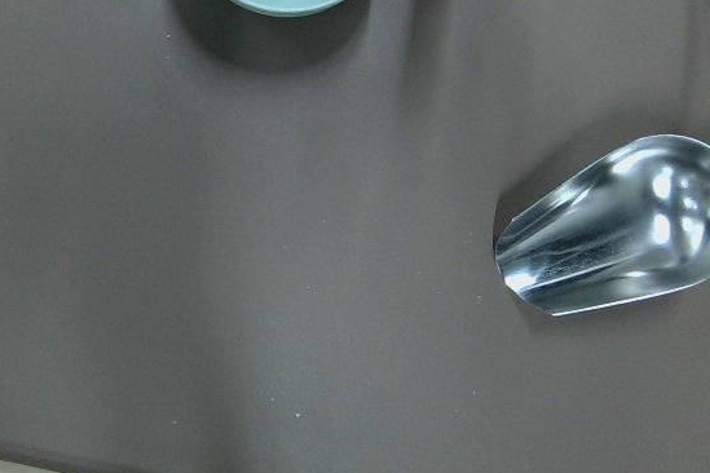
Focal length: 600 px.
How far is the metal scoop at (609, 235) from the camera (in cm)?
38.8
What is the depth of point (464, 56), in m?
0.406
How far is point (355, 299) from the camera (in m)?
0.396
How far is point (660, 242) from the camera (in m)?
0.387
